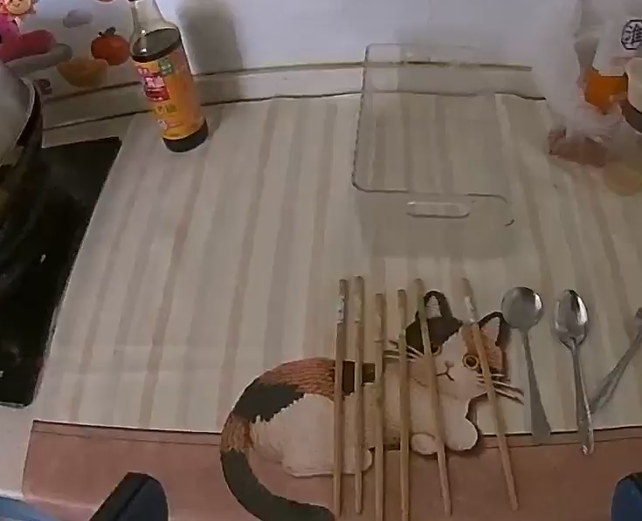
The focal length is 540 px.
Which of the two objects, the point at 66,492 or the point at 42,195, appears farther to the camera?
the point at 42,195

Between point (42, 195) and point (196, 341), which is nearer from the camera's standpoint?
point (196, 341)

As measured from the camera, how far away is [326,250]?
0.57m

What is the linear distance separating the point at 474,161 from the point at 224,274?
0.33 meters

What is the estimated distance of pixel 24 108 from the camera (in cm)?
54.9

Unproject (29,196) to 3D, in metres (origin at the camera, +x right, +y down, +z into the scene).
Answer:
(-0.358, -0.085, 0.586)

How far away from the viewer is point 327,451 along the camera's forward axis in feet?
1.47

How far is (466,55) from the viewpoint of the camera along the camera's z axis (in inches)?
26.41

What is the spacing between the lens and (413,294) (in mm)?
532

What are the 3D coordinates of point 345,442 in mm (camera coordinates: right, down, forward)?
(20, 159, 453)

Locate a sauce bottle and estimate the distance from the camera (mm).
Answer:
(165,74), 593 mm

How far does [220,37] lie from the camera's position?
675mm

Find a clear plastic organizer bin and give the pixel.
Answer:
(428, 146)

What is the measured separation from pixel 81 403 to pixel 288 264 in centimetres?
26.3

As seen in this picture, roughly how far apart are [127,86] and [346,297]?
47.8 centimetres

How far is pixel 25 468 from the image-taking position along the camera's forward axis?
1.517 feet

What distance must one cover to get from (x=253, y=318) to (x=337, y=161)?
0.751 ft

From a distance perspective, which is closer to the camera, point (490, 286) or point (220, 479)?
point (220, 479)

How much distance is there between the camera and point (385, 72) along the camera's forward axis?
0.70 m
